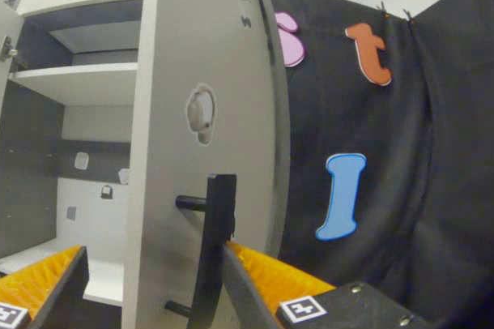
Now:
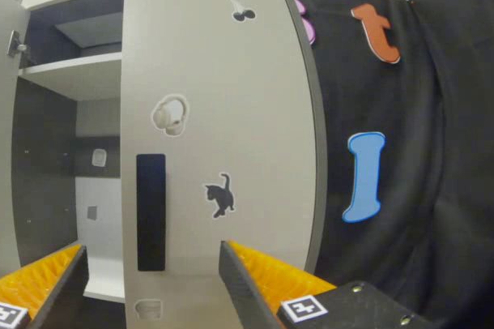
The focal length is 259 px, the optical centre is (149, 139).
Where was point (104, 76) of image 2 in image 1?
[93, 83]
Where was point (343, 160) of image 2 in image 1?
[320, 180]
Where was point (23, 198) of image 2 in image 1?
[3, 194]
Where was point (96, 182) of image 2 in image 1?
[77, 184]
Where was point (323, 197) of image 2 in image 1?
[283, 217]
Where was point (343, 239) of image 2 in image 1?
[313, 258]
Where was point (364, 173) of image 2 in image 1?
[340, 193]
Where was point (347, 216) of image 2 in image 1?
[320, 234]
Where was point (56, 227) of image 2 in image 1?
[35, 224]
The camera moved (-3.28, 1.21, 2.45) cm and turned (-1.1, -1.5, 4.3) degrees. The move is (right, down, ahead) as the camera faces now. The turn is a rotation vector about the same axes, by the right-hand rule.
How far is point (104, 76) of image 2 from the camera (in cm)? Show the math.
Same point in image 1: (93, 83)
Lens distortion: too large to triangulate
Depth ≈ 49.8 cm
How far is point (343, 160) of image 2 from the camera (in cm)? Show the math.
Same point in image 1: (320, 180)
Lens distortion: too large to triangulate
Depth ≈ 60.2 cm
